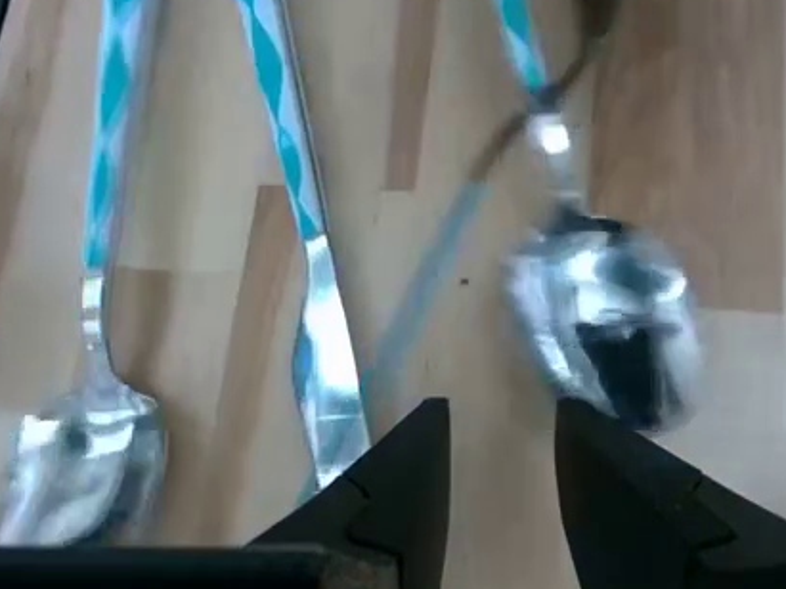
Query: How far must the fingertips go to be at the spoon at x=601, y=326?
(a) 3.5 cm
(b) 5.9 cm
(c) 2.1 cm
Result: (a) 3.5 cm
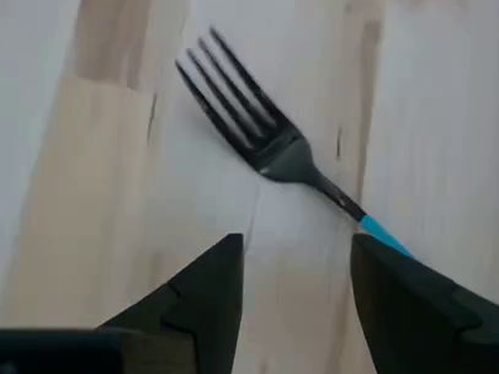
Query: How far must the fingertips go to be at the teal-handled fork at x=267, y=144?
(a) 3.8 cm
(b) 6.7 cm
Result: (b) 6.7 cm
